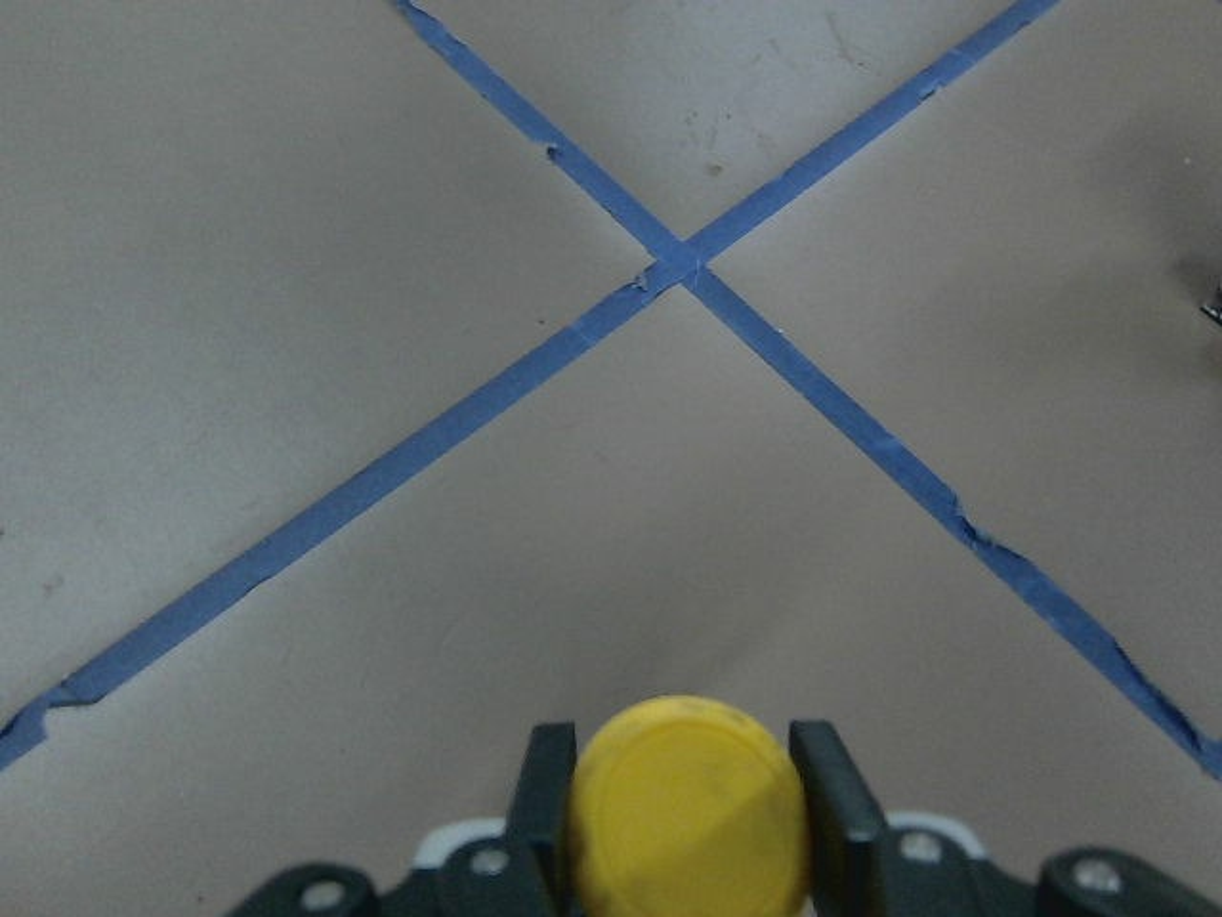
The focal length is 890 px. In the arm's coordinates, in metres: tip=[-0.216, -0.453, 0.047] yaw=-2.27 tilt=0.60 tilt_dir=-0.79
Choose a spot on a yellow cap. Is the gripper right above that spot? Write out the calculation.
Yellow cap: at (684, 803)
Spot straight below the gripper: (680, 778)
Error right in the image ≈ -0.004 m
Error up in the image ≈ -0.008 m
Image right, in the arm's axes = (cos(yaw), sin(yaw)) = (cos(-2.27), sin(-2.27)) = (-0.644, -0.765)
Image up, in the arm's axes = (-sin(yaw), cos(yaw)) = (0.765, -0.644)
Move = error right × image right + error up × image up = -0.004 × (-0.644, -0.765) + (-0.008) × (0.765, -0.644) = (-0.004, 0.008) m
New position = tip + move = (-0.216, -0.453) + (-0.004, 0.008) = (-0.220, -0.445) m
Distance to move = √((-0.004)² + 0.008²) = 0.009 m
Lined up (within 0.02 m)? 0.009 < 0.02, so yes
